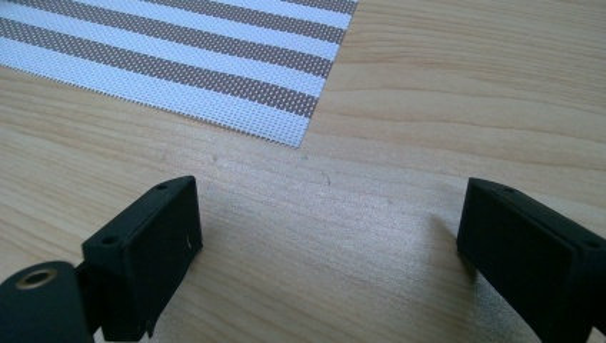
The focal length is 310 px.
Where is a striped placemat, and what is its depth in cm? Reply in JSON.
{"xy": [222, 60], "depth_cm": 13.8}
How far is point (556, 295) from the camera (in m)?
0.059
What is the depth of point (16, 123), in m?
0.123
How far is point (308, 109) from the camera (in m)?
0.125
